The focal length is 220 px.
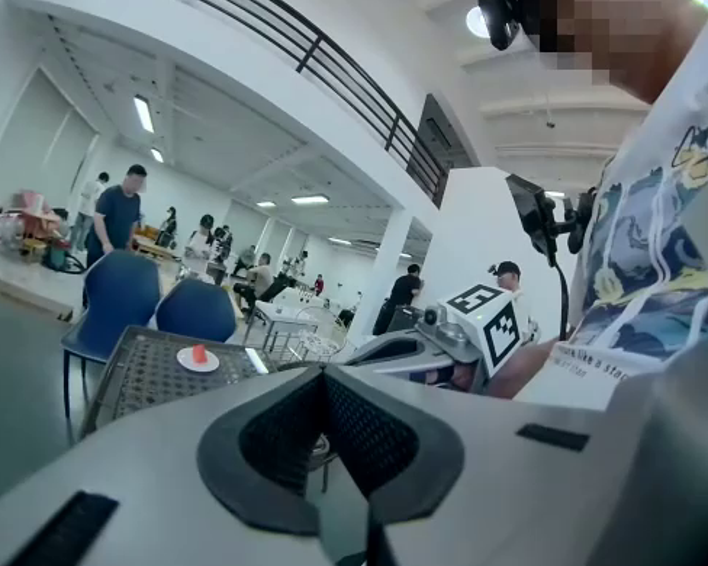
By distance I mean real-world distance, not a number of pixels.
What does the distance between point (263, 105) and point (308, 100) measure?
42.0cm

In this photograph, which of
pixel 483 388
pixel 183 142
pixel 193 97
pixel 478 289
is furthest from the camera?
pixel 183 142

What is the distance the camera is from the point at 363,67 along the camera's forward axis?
2091 millimetres

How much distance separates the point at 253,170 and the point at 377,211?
8.531 feet

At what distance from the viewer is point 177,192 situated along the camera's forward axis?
159.66 inches

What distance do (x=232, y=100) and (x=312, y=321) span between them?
8.944 feet

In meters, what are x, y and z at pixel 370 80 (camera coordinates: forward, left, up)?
(2.096, -0.305, 2.487)

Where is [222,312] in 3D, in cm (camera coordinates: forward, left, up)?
(109.6, 72.6, -18.2)

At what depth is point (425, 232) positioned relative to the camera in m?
3.678

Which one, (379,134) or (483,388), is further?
(379,134)

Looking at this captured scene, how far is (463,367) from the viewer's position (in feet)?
0.721

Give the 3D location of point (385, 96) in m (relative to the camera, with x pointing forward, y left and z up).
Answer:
(2.304, -0.496, 2.403)

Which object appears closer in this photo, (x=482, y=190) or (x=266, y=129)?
(x=266, y=129)

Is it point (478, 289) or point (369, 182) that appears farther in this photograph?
point (369, 182)

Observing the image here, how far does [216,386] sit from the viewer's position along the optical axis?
60.7 cm

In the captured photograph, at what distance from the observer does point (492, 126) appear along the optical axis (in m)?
4.339

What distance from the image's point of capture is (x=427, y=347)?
0.244 m

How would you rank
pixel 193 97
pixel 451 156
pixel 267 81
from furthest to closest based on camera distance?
pixel 451 156 > pixel 193 97 > pixel 267 81

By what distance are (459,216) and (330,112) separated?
2.595 metres

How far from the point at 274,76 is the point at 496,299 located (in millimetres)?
2240

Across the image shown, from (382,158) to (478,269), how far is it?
6.676 ft

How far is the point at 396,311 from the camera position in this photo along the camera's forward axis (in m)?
2.908

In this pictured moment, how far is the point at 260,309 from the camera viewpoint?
2209mm
